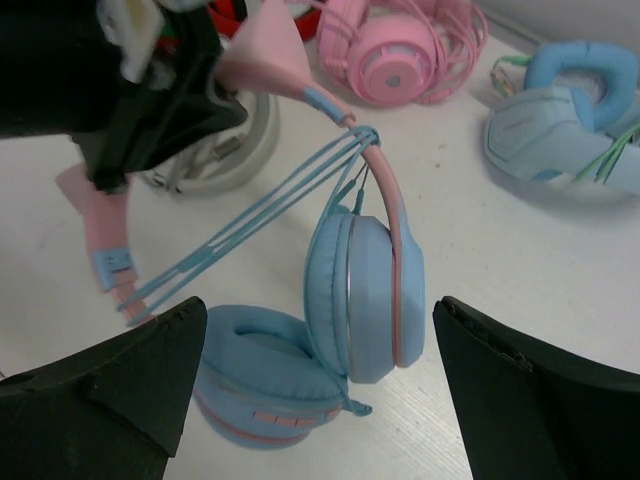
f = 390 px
> Point (289, 452) is how far from the camera in inches? A rough figure will do. Tell me briefly.
15 in from the camera.
> how far away is point (461, 67) from the camera in this shot
Report lengths in inches. A rough figure will do. Tell me briefly.
18 in.
> Camera-to-point (213, 114) range in inches? A rough figure will do. Tell me briefly.
I'd say 8 in.
> How much deeper does point (199, 234) sit in the image than point (310, 369) in inches? A rough figure will do. Tell me briefly.
That's about 10 in.
